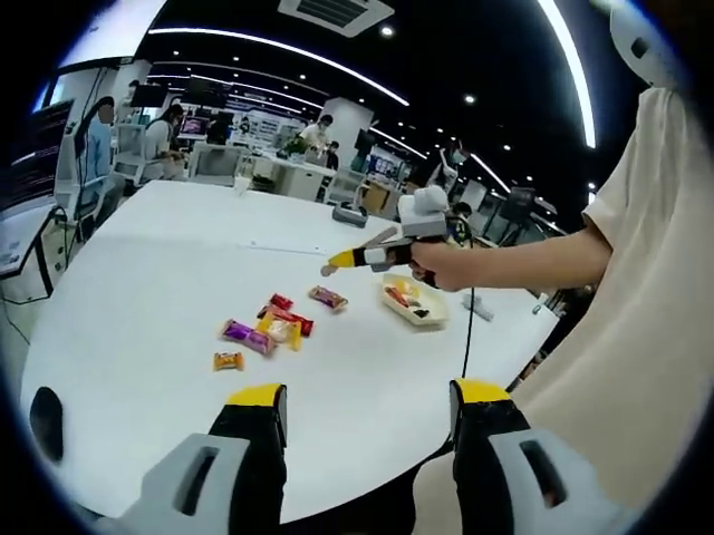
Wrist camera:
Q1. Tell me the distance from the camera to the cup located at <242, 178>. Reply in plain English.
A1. The distance from the camera to the cup located at <242, 178> comes out to 83.0 cm.

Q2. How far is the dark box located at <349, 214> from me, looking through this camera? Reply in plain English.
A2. Looking through the camera, the dark box located at <349, 214> is about 105.7 cm away.

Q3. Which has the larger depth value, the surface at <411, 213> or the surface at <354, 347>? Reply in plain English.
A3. In this photo, of the surface at <411, 213> and the surface at <354, 347>, the more distant one is the surface at <354, 347>.

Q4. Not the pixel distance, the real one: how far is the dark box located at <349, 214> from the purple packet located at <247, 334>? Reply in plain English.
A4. The 3D distance between the dark box located at <349, 214> and the purple packet located at <247, 334> comes to 84.0 cm.

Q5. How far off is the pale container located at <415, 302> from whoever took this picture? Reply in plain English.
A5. The pale container located at <415, 302> appears at a camera distance of 62.3 cm.

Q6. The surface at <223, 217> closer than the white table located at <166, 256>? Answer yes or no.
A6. No

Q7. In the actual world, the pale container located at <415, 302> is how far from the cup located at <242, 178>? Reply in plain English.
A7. The actual distance between the pale container located at <415, 302> and the cup located at <242, 178> is close to 82.5 cm.

